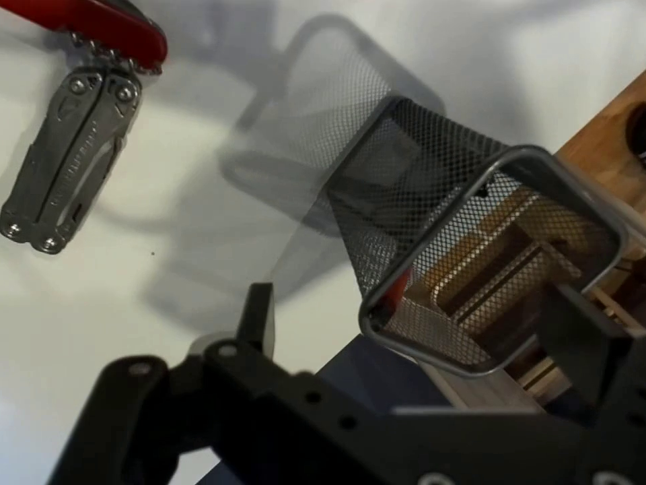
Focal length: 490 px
Prompt: How much distance separates the camera from the surface at <322, 426>?
[A] 84 millimetres
[B] 171 millimetres
[C] 349 millimetres
[D] 714 millimetres
Response: A

Prompt: Assess if the surface at <465, 102> is at a larger distance from the camera than the surface at <416, 164>.
[A] Yes
[B] No
Response: A

Prompt: How far from the camera would you say the surface at <212, 351> is?
[A] 28 millimetres
[B] 14 millimetres
[C] 56 millimetres
[D] 114 millimetres
Response: D

Prompt: The surface at <103, 55> — depth?
[A] 85 millimetres
[B] 334 millimetres
[C] 212 millimetres
[D] 134 millimetres
Response: C

Prompt: does the camera sit more than 90 millimetres from the surface at <602, 331>
[A] Yes
[B] No
Response: A

Prompt: Give me the depth of the surface at <324, 162>.
[A] 277 millimetres
[B] 174 millimetres
Response: A

